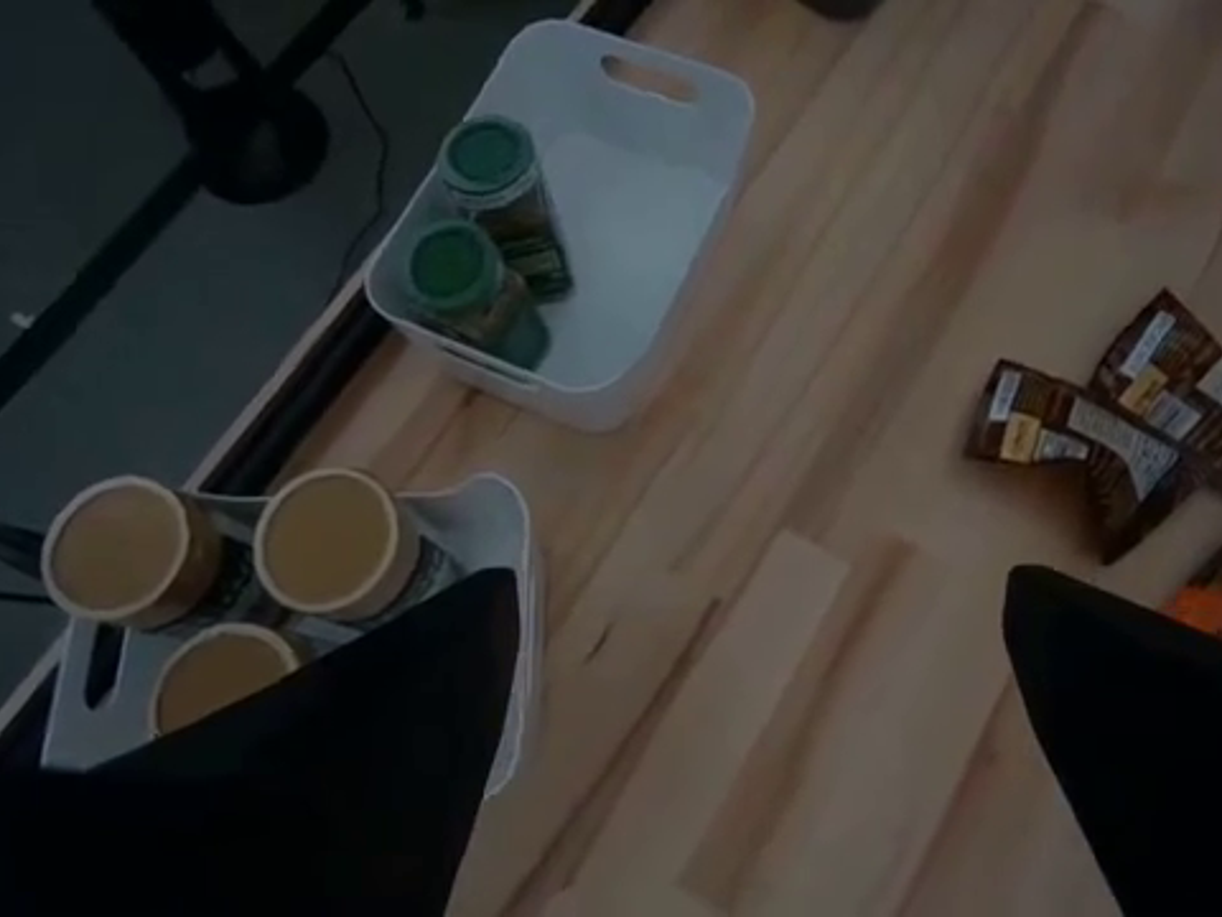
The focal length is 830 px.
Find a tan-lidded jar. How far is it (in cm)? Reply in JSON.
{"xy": [136, 543], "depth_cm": 31.8}
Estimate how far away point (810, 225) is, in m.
0.494
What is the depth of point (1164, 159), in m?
0.506
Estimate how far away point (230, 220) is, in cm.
147.3
